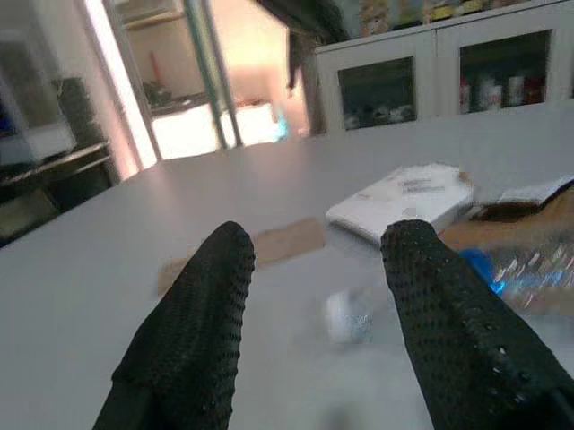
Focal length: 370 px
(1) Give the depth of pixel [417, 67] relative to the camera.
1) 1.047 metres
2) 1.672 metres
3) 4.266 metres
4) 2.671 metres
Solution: 1
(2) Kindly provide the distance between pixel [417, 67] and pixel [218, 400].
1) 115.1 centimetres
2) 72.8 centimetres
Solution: 1
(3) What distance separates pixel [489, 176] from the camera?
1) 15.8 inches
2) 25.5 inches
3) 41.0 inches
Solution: 1
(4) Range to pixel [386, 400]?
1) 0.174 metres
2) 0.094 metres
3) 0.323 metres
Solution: 1
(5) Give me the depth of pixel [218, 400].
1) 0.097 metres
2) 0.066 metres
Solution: 2
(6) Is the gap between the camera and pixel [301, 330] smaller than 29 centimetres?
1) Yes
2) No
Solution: 1
